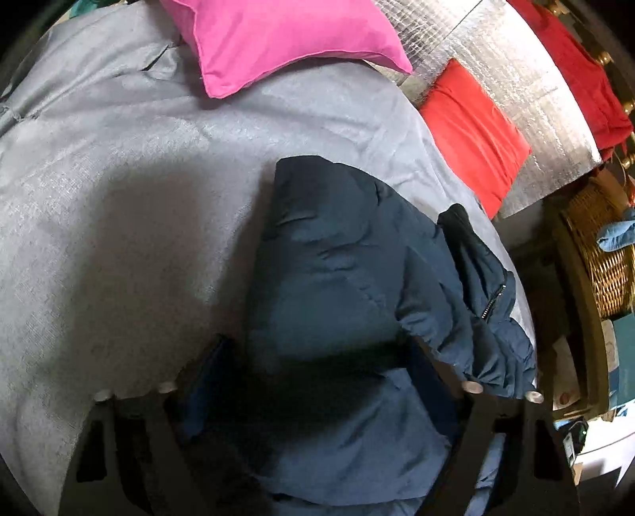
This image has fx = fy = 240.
**Question:** Checking: how far is the spot at pixel 408,302 from my camera right now (inches)?
**Answer:** about 5.1 inches

**Question:** At which pixel can you see a red cushion, and how far away, in inches?
**Answer:** 472,134, 18.5 inches

**Question:** Locate a dark blue padded jacket with one point.
**Answer:** 337,258

**Question:** Give the pixel coordinates of the grey bed sheet.
**Answer:** 118,198

**Question:** The spot at pixel 408,378 from the spot at pixel 346,335, distance (inches)?
**Answer:** about 1.5 inches

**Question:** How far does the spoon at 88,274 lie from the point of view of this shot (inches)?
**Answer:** no spoon visible

